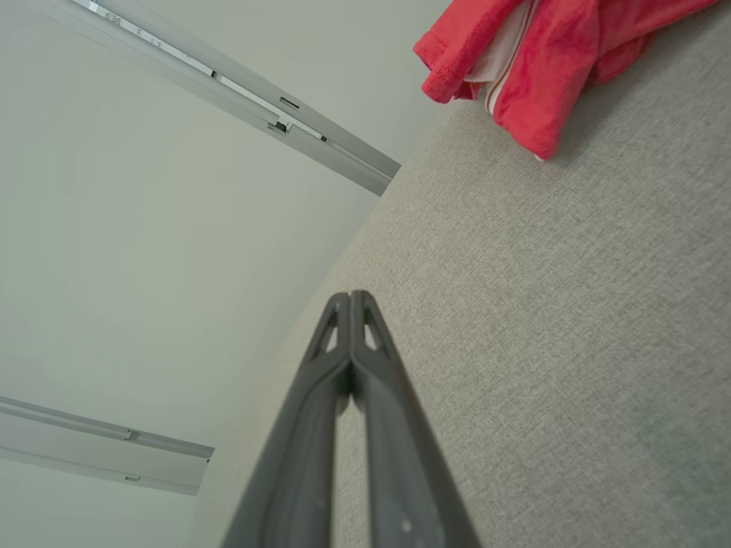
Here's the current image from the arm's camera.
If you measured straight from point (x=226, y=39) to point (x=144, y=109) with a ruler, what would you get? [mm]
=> 186
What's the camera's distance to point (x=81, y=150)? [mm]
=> 627
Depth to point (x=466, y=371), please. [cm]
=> 21.3
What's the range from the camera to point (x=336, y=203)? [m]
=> 0.754
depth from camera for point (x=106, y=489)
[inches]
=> 37.8
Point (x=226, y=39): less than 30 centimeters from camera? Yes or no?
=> no
